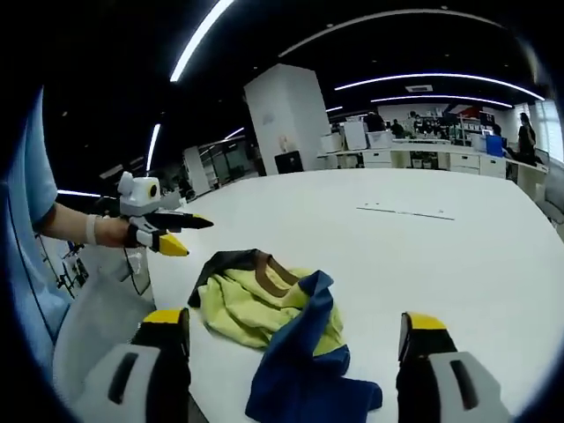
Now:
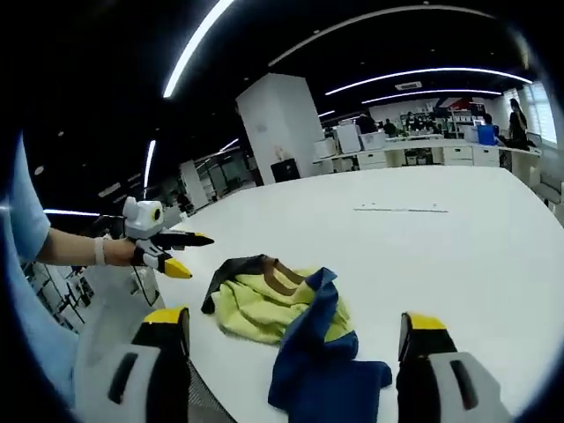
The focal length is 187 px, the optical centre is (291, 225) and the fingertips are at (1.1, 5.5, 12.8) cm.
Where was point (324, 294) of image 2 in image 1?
[318, 301]
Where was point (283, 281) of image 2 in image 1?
[275, 280]
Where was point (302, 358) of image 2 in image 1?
[288, 370]
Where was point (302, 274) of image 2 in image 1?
[296, 274]
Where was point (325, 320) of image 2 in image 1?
[317, 330]
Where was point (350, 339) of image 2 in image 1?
[341, 354]
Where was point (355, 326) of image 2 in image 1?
[349, 338]
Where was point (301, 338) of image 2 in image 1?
[289, 348]
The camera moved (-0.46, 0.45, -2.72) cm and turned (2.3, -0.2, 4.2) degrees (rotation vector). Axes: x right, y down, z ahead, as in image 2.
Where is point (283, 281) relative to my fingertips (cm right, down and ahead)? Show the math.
Match in image 1: (275, 280)
Lens distortion: small
With the camera's turn undone = (275, 280) rotated by (-2.3, 0.2, -4.2) degrees = (280, 289)
Parallax in y = 289 - 281 = 8 px, too small to triangulate
Depth by eye ~ 31.6 cm
Right of the camera ~ -1.3 cm
Down from the camera ~ 9.8 cm
From the fingertips = (right, down, depth) - fingertips = (-1.3, 9.8, 31.6) - (1.1, 5.5, 12.8) = (-2.4, 4.3, 18.8) cm
Is that point where the fingertips would close? no
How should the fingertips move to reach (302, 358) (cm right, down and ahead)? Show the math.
Match in image 1: (288, 370)
Lens distortion: too large to triangulate
Depth by eye ~ 16.4 cm
Right of the camera ~ 1.3 cm
Down from the camera ~ 14.3 cm
From the fingertips = (right, down, depth) - fingertips = (1.3, 14.3, 16.4) - (1.1, 5.5, 12.8) = (0.2, 8.8, 3.6) cm
Is that point where the fingertips would close? no
